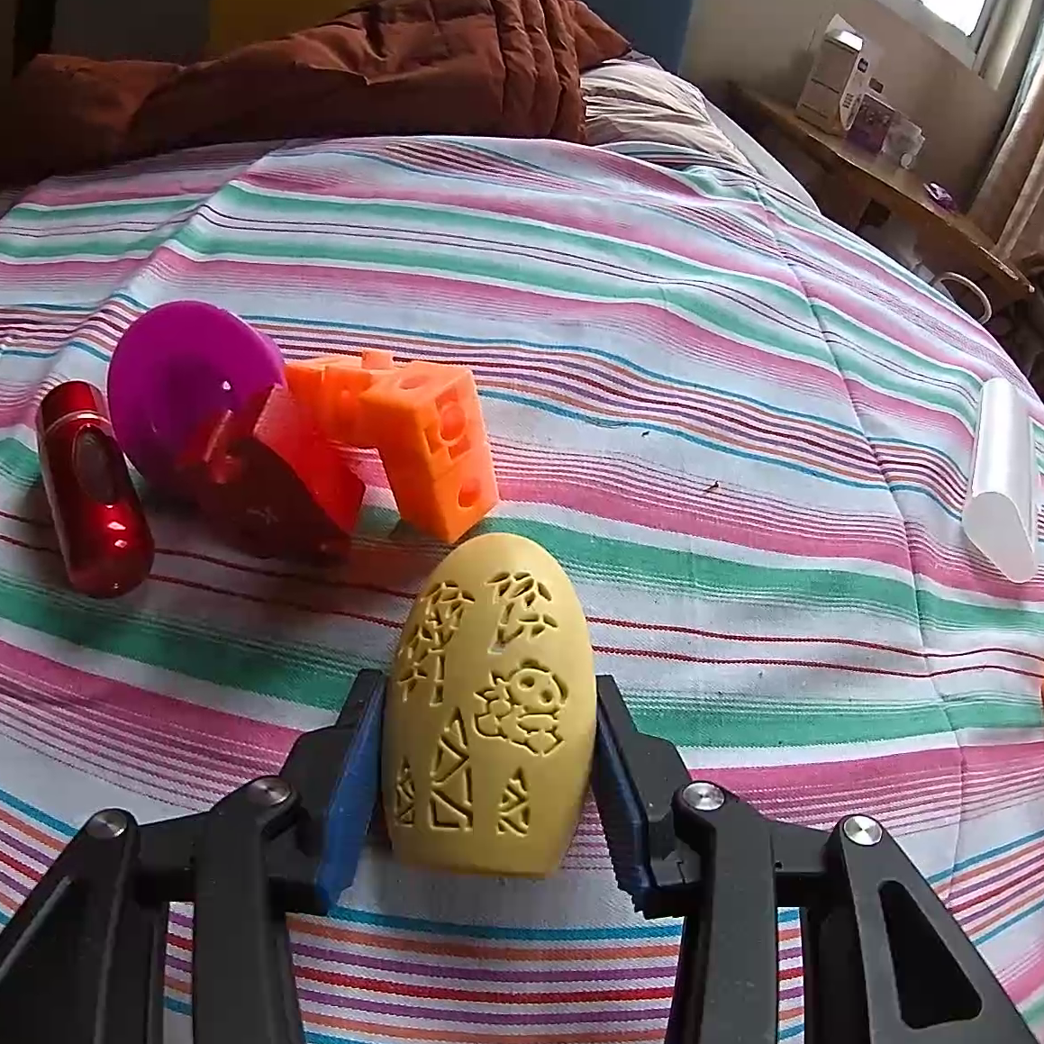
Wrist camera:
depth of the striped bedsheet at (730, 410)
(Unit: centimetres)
18.6 cm.
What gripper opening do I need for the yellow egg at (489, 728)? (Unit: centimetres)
4.0 cm.
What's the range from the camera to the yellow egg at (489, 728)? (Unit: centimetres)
9.3 cm.
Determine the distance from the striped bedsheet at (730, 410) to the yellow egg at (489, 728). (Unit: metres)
0.153 m.
